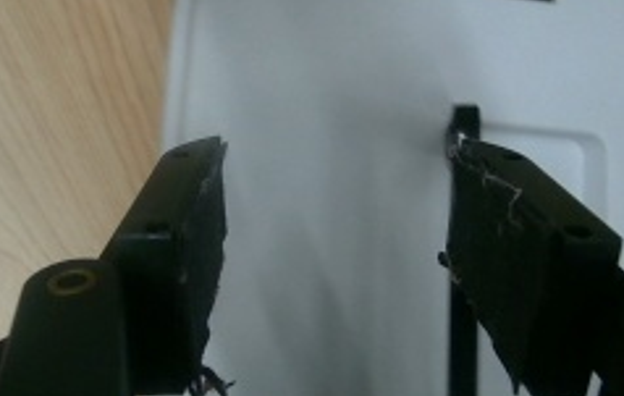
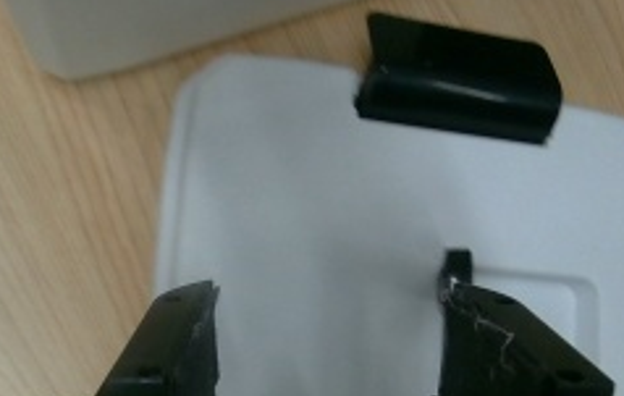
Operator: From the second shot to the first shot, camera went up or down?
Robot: down
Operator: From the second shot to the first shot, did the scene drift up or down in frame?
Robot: up
